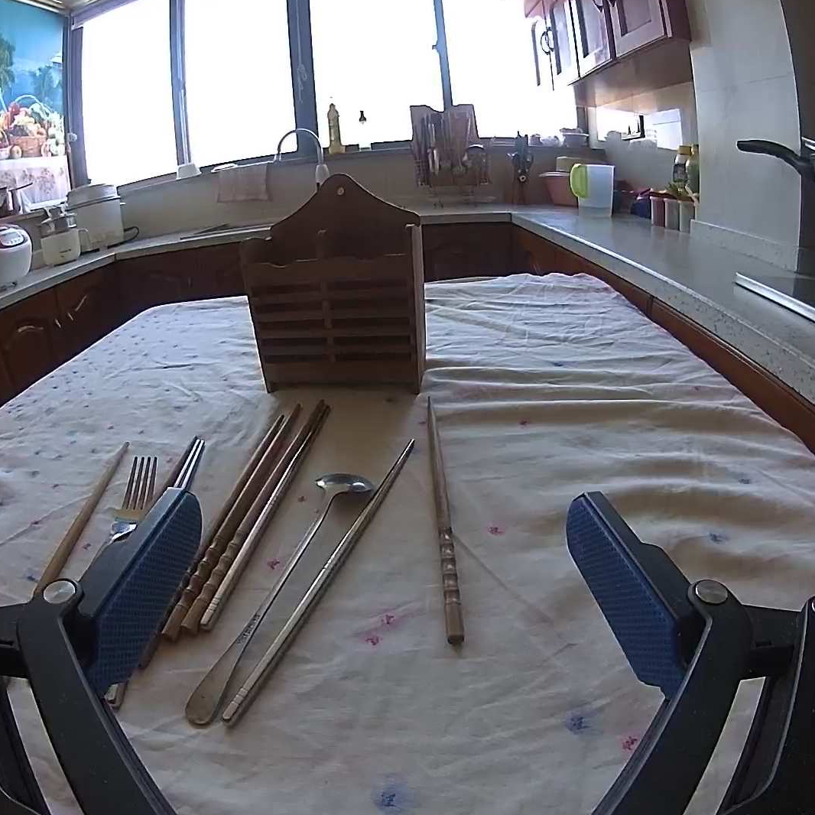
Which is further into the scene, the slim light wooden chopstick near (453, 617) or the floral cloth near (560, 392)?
the floral cloth

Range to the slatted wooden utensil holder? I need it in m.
roughly 0.372 m

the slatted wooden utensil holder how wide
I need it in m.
roughly 0.149 m

